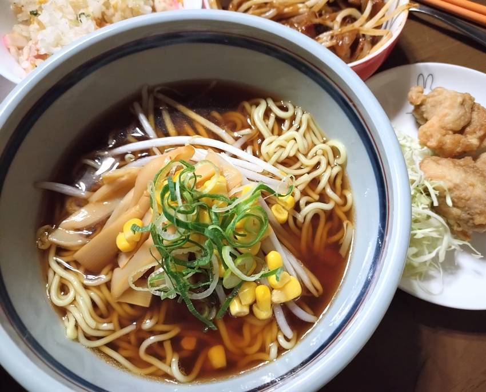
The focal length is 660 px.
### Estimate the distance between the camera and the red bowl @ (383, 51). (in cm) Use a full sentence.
The red bowl @ (383, 51) appears at a camera distance of 40.2 centimetres.

